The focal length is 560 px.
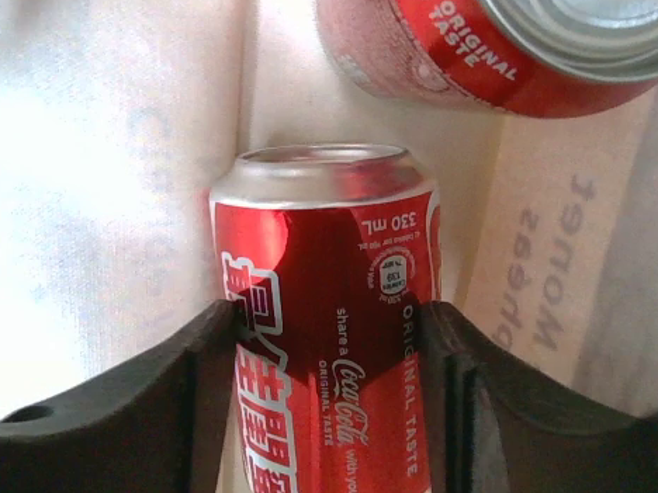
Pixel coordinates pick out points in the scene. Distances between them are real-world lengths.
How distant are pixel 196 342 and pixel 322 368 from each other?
1.42 inches

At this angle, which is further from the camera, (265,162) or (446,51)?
(265,162)

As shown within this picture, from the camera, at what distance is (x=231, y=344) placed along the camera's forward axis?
0.137m

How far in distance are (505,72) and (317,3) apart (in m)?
0.096

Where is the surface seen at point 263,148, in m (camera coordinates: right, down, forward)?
(-0.021, -0.032, 0.180)

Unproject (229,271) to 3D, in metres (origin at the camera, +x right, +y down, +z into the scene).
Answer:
(-0.025, 0.006, 0.141)

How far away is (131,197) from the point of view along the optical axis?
0.577ft

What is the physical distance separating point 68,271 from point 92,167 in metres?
0.035

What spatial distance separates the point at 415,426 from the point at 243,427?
0.048 metres

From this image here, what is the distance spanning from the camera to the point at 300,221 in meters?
0.125

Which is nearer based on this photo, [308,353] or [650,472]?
[650,472]

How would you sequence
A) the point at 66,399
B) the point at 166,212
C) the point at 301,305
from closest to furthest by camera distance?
the point at 66,399 < the point at 301,305 < the point at 166,212

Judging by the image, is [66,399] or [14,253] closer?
[66,399]

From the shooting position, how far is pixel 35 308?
18.5cm

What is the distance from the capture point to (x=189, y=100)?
17.2 cm

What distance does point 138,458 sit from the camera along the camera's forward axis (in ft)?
0.256

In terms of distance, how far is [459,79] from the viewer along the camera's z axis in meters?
0.088

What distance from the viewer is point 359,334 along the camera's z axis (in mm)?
133

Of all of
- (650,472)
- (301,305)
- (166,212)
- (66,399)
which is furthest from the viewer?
(166,212)

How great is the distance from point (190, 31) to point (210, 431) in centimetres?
11.4

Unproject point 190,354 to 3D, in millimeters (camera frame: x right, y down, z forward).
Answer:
(-26, 20, 105)

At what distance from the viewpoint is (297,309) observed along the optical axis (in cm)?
13.1

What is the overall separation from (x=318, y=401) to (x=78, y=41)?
0.403 feet
